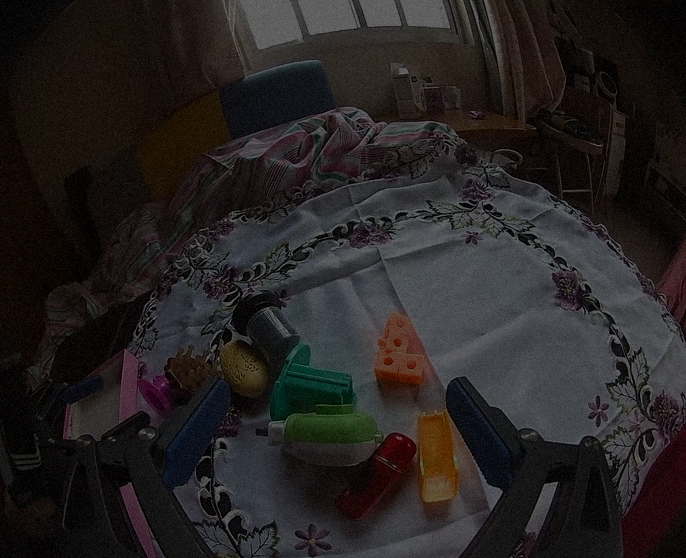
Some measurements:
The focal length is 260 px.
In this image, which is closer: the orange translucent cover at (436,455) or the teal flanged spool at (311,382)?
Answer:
The orange translucent cover
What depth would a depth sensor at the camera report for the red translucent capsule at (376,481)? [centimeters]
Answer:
14.3 cm
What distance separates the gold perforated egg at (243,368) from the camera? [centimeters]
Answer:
23.3 cm
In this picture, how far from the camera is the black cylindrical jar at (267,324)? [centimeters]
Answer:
24.2 cm
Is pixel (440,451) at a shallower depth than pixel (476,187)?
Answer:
Yep
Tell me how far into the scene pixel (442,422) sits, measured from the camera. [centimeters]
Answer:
15.9 cm
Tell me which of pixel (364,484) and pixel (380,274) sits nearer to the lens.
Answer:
Pixel (364,484)
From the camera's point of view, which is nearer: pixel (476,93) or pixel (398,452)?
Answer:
Pixel (398,452)
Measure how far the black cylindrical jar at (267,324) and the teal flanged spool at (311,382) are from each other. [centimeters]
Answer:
7.5 cm
